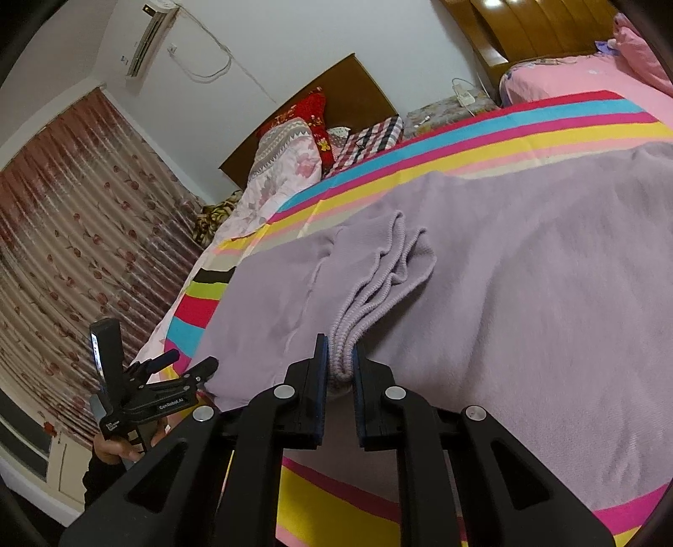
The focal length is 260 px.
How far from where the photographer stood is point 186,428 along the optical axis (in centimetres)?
5.8

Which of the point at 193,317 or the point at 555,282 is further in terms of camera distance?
the point at 193,317

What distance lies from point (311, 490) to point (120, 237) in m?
2.312

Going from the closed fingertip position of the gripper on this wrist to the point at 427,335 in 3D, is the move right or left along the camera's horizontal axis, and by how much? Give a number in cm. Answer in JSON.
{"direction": "right", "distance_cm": 5.8}

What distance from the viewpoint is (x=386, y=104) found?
1245mm

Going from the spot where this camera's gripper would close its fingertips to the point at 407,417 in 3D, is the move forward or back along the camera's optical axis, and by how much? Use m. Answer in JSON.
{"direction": "back", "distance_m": 0.063}

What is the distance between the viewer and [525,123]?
248mm

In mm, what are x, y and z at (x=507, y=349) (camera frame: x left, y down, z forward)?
(-97, 41, 121)

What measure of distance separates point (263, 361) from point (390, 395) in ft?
0.543

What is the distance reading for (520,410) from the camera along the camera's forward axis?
96mm

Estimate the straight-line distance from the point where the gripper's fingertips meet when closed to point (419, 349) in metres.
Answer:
0.059

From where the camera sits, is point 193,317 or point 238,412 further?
point 193,317

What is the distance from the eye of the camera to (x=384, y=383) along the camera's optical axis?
0.284 feet

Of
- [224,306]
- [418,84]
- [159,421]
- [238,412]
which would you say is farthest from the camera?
[418,84]

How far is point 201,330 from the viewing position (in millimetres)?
455

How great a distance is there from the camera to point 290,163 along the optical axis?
1.183 meters

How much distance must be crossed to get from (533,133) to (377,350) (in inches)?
12.93

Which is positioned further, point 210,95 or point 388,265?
point 210,95

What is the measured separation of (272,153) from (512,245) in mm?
1415

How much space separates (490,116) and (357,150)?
994 millimetres

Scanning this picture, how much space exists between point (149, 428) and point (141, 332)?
6.561ft

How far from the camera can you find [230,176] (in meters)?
2.033

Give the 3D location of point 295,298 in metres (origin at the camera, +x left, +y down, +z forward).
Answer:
(0.038, 0.019, 0.233)

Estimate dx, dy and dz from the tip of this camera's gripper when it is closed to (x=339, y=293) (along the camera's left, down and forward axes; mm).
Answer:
(0, -27, 38)

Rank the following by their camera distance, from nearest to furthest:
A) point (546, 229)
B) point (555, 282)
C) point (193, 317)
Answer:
1. point (555, 282)
2. point (546, 229)
3. point (193, 317)

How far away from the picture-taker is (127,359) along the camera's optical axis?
4.800 ft

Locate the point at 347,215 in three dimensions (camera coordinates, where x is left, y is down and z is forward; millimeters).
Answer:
(-14, -90, 369)
